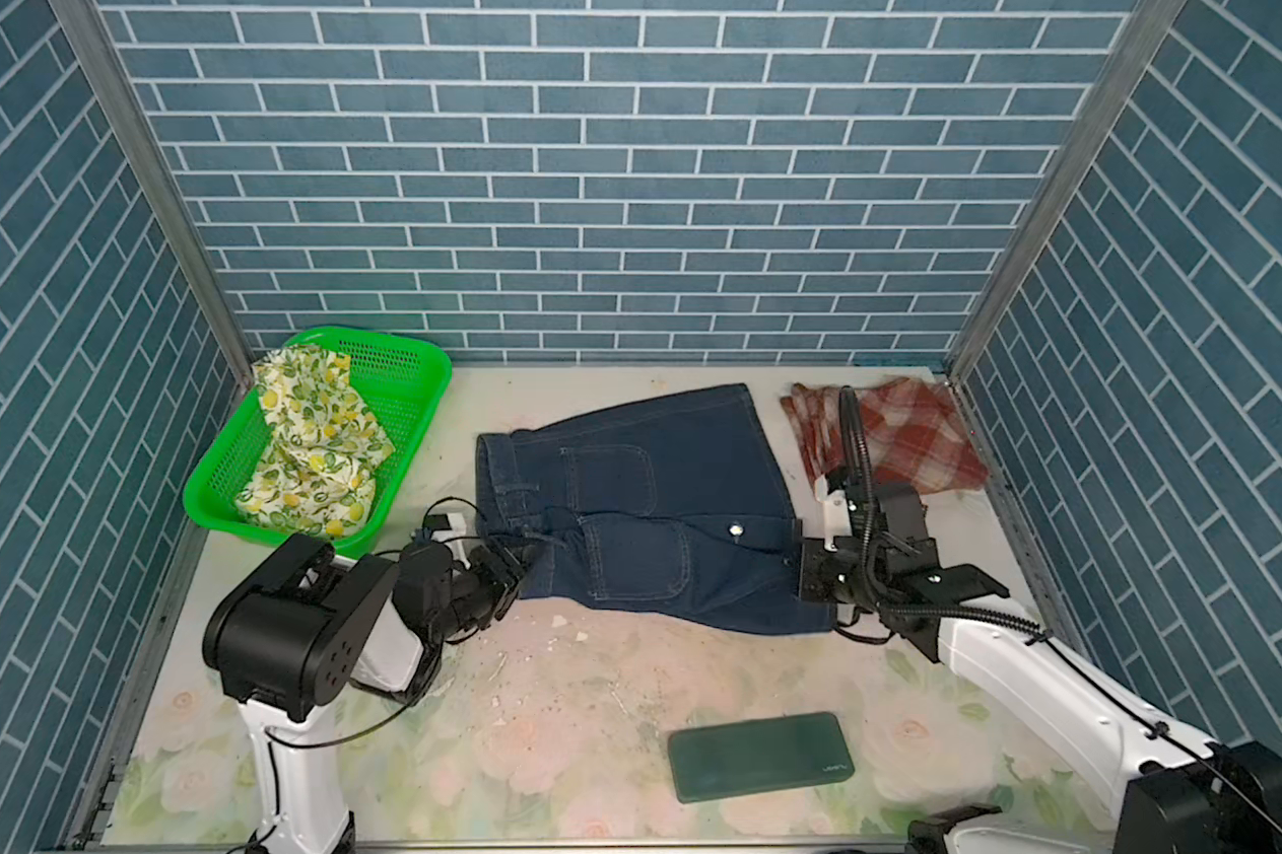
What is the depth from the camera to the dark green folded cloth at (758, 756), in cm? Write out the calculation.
Physical size: about 20.5 cm
Edges: (668, 769), (849, 742)
Size in pixels = sqrt((849 - 668)^2 + (769 - 742)^2) = 183 px
Focal length: about 750 px
Distance = focal length * physical size / size in pixels = 750 * 20.5 / 183 = 84.0 cm
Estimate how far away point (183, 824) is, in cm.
80.1
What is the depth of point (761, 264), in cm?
113.2
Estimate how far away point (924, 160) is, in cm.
100.2
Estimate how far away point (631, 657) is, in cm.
92.4
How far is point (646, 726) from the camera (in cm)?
86.8
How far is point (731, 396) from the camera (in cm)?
119.2
